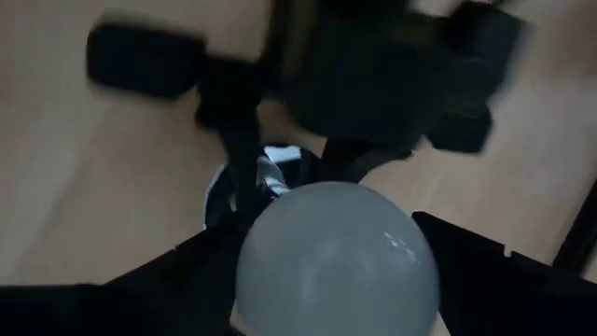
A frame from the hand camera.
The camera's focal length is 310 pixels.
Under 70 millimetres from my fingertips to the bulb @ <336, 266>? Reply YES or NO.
YES
